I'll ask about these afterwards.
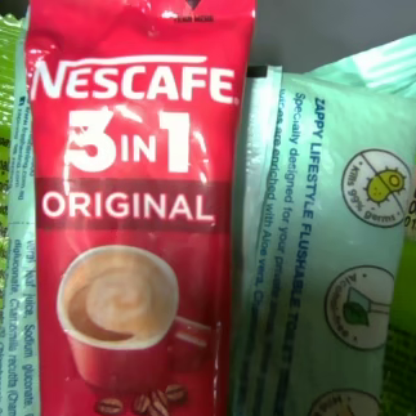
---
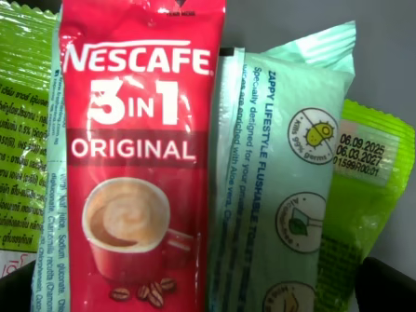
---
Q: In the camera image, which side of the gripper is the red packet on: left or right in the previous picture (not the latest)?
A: left
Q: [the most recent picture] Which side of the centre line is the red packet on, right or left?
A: left
